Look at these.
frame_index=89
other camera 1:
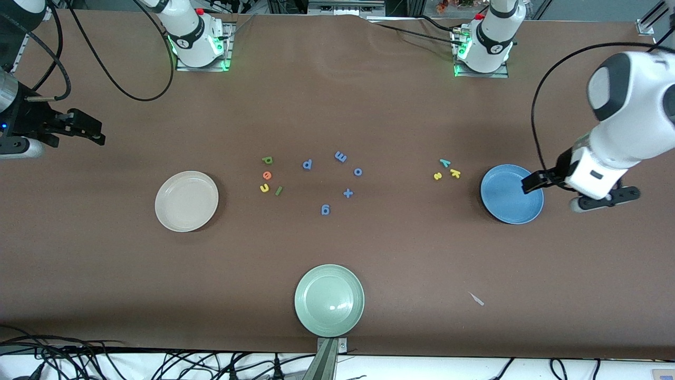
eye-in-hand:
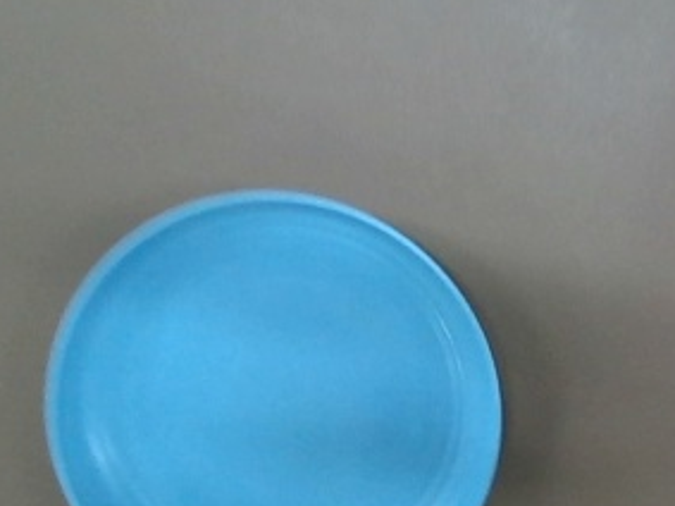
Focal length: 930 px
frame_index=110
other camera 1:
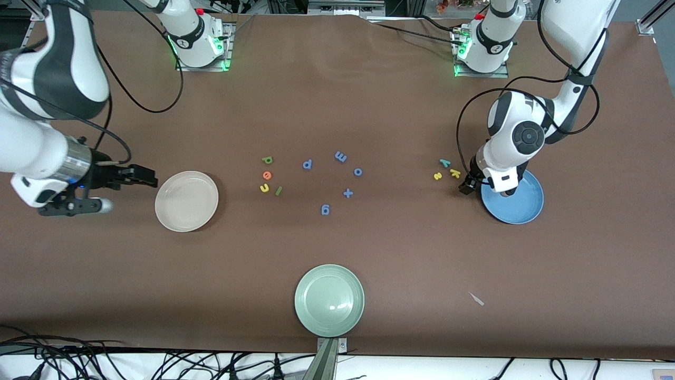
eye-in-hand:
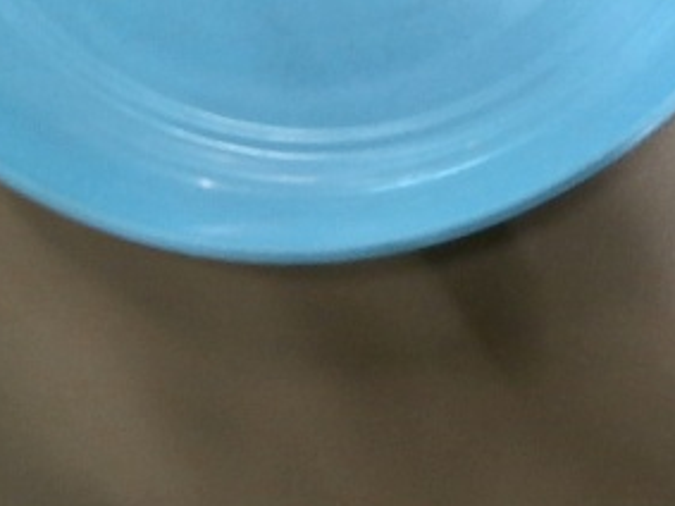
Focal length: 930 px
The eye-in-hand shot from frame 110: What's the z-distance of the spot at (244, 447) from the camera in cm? Approx. 20.3 cm
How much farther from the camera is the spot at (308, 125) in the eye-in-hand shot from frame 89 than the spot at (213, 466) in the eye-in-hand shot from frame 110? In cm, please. 21.5 cm
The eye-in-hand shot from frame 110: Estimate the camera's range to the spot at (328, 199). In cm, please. Approx. 16.8 cm
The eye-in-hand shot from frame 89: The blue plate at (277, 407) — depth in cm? Approx. 43.4 cm
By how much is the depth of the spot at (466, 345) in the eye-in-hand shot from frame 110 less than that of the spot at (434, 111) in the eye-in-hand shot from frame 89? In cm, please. 22.5 cm
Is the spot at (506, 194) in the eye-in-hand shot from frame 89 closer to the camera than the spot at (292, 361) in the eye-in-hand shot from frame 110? No
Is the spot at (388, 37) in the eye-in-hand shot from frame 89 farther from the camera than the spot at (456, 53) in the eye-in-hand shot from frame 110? Yes
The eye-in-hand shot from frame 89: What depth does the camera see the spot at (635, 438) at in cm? Approx. 41.8 cm
